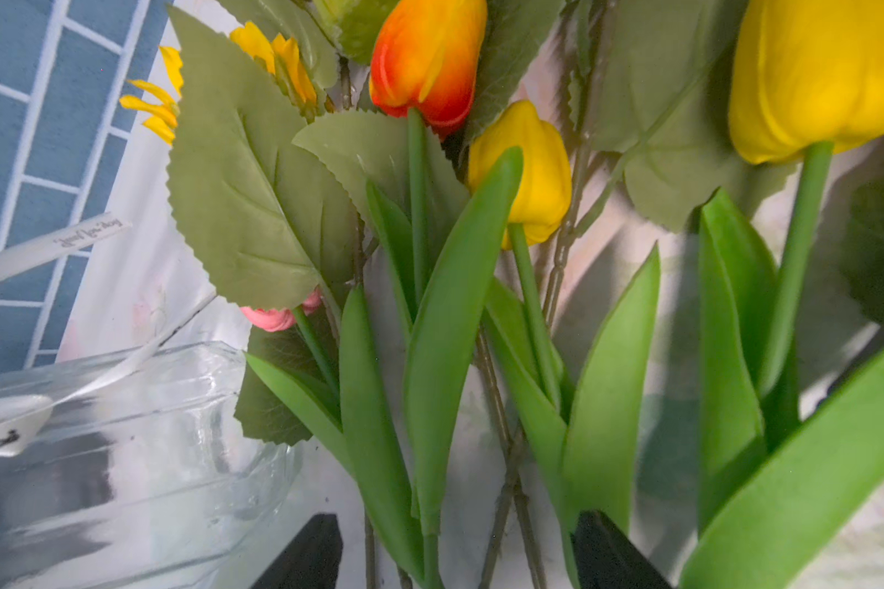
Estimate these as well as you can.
Operator: What translation, sideways and vertical only, points the jaws at the thin green tulip stem at (820,152)?
Robot: right 82 mm / up 79 mm
Operator: Which way should you move, and how far in each direction, so you point directly at the orange tulip at (429,42)?
Robot: left 7 mm / up 102 mm
Operator: Does the robot need to move its hand up or down, as its camera sees things, to point at the long green tulip leaf at (798,500)?
Robot: up
Operator: how much further forward from the fingertips to the orange tulip at (429,42)
Robot: 56 mm
Operator: Test item: indicate whether the long green tulip leaf at (798,500) is located left or right of the gripper.
Robot: right
Operator: How much farther forward along the gripper's pointing direction is the thin green tulip stem at (820,152) than the fingertips?
Robot: 27 mm
